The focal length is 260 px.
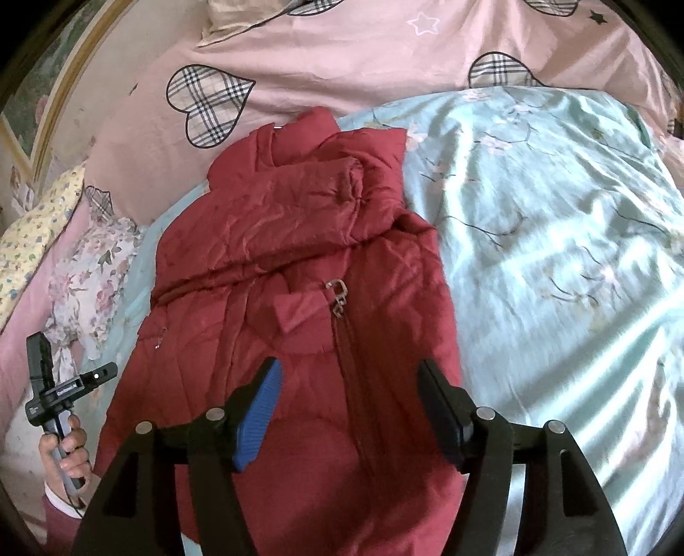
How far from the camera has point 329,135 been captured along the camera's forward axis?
1.250 feet

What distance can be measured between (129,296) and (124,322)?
8.6 centimetres

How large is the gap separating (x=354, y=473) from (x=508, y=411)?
10.7 centimetres

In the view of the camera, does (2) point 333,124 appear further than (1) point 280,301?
Yes

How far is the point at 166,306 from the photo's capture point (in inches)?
14.47

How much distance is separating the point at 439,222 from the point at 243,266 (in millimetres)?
230

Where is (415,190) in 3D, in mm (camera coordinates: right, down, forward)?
(85, -128, 304)

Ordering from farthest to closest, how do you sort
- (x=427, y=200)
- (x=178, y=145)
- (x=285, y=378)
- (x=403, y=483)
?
(x=178, y=145)
(x=427, y=200)
(x=285, y=378)
(x=403, y=483)

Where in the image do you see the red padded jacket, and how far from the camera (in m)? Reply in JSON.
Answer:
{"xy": [278, 265], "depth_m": 0.294}

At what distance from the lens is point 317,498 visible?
0.412 ft

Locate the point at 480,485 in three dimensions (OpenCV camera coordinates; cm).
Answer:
(3.2, 4.6, 4.5)

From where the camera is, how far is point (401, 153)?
301mm

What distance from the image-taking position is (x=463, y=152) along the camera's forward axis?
11.81 inches

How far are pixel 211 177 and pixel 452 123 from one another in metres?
0.441

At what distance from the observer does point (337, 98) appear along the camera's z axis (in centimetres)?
39.7

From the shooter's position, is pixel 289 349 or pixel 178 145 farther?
pixel 178 145

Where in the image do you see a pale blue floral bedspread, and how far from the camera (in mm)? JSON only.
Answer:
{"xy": [556, 223], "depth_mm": 196}

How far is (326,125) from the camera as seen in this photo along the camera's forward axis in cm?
37.5

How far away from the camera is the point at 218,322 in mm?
299
